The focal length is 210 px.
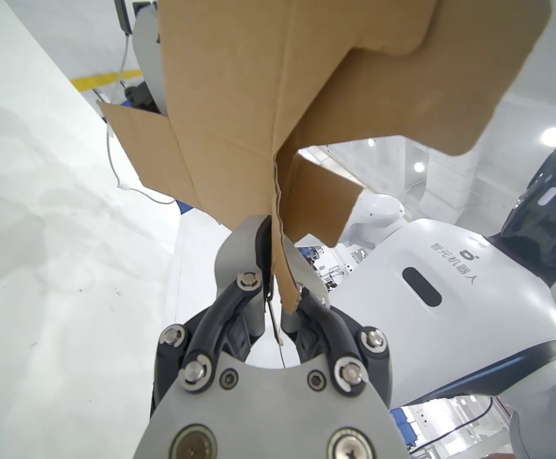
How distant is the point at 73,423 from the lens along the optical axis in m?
0.18

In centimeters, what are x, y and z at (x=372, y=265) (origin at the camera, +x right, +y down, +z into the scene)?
(19.3, 5.7, 38.8)

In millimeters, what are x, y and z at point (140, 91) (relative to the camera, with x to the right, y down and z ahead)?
(-98, -108, 148)

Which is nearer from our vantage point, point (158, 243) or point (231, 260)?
point (231, 260)

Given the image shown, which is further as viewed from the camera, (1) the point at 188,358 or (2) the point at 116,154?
(2) the point at 116,154

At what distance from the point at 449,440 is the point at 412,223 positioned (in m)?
6.03

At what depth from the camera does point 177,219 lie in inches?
22.64

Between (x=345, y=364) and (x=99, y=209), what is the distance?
1.405ft

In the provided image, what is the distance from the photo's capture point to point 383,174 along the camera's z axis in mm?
5601

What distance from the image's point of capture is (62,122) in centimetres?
33.8

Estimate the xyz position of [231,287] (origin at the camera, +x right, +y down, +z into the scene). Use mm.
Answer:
(-16, 22, 86)

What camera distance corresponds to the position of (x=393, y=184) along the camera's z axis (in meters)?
5.44

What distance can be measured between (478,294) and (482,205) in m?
6.10

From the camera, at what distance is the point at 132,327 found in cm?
30.1

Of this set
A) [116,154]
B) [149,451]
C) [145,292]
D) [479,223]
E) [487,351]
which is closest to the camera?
[149,451]

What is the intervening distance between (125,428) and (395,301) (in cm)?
40.3

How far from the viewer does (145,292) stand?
1.164ft

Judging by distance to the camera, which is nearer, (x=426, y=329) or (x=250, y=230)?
(x=250, y=230)

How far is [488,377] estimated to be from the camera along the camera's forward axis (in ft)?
0.83

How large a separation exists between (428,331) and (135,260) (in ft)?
1.58

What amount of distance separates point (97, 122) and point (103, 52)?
8.938 feet

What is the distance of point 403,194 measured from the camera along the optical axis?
535.7cm

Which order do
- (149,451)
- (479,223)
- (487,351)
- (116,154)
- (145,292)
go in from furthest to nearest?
(479,223), (116,154), (145,292), (487,351), (149,451)
